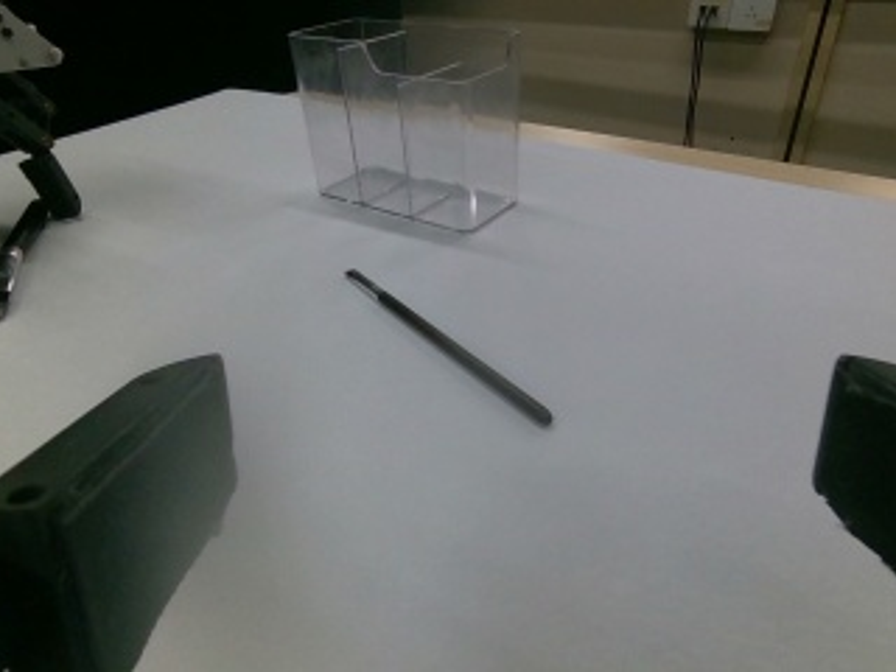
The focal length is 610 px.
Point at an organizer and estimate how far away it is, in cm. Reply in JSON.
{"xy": [407, 82], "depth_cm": 31.8}
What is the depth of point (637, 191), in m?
0.39
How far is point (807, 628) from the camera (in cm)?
15.7
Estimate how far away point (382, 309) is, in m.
0.29
